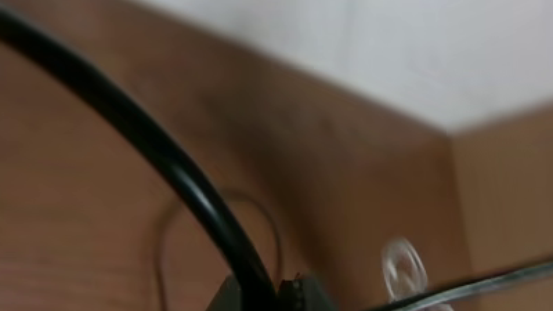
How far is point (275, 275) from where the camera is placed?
1.858ft

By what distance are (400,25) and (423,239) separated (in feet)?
1.401

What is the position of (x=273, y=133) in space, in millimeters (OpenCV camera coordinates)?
(-5, -31, 626)

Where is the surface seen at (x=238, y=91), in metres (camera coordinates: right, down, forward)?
(-0.051, -0.085, 0.595)

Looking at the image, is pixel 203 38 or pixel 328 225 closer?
pixel 203 38

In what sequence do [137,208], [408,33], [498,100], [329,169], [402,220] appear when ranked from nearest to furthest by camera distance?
[137,208], [408,33], [329,169], [402,220], [498,100]

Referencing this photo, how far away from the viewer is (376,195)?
77.4cm

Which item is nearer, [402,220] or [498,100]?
[402,220]

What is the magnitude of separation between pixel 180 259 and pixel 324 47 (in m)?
0.367

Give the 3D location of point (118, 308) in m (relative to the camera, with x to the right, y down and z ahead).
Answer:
(-0.146, 0.142, 0.417)

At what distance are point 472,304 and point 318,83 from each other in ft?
1.894

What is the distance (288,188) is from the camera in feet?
2.033

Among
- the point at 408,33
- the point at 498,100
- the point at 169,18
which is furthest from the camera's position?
the point at 498,100

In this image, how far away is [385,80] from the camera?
784 millimetres

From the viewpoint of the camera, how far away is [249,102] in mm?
606

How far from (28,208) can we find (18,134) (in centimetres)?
6.5

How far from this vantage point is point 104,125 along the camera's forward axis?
0.448 metres

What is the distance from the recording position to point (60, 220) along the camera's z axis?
0.397 m

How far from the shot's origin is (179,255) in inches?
18.70

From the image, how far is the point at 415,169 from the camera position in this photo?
90.2cm

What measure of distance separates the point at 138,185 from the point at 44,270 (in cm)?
11.8

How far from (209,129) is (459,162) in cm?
69.4

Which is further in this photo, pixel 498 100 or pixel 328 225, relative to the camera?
pixel 498 100
